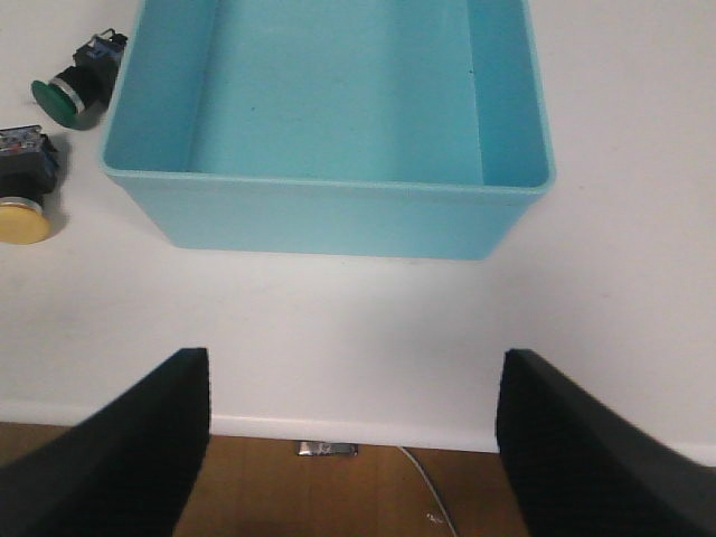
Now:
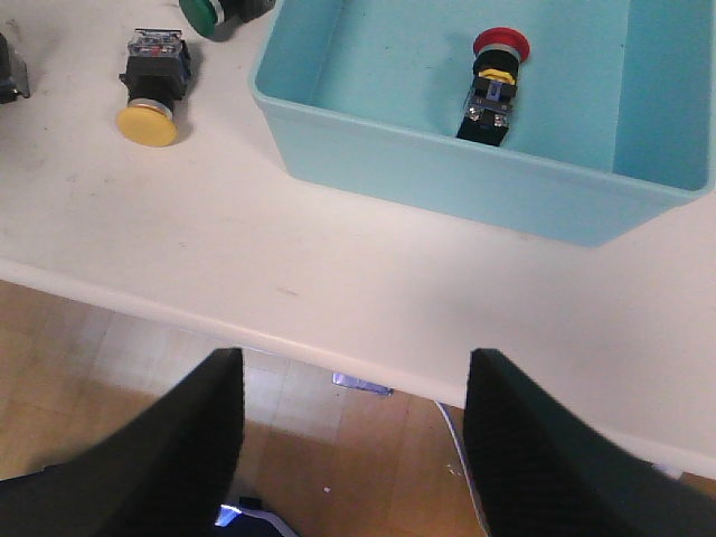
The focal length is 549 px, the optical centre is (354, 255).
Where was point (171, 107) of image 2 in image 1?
[40, 201]
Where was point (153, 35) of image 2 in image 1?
[12, 134]
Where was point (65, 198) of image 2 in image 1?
out of view
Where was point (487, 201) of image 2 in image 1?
[368, 234]
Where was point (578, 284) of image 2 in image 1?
[475, 296]
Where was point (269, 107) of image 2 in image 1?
[126, 181]
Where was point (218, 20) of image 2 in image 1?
[78, 110]
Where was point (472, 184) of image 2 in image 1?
[347, 219]
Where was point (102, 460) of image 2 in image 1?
on the gripper
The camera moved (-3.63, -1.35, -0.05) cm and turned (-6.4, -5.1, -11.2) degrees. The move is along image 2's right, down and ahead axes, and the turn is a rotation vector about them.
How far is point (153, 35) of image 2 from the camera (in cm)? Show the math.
Match in image 1: (12, 134)
Lens distortion: small
Without the rotation = (12, 134) rotated by (6.4, 5.1, 11.2) degrees = (100, 16)
Disparity in x = 100 - 153 = -53 px
Pixels from centre = 100 - 354 = -254 px
Depth = (focal length * move right - pixels from centre * move ahead) / disparity = (549 * (-3.63) - (-254) * (-0.05)) / (-53) = (-1992.87 - 12.7) / (-53) = -2005.57 / (-53) = 37.8 cm
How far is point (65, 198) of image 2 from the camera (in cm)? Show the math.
Match in image 1: out of view, so can't triangulate
Estimated depth: about 37.3 cm
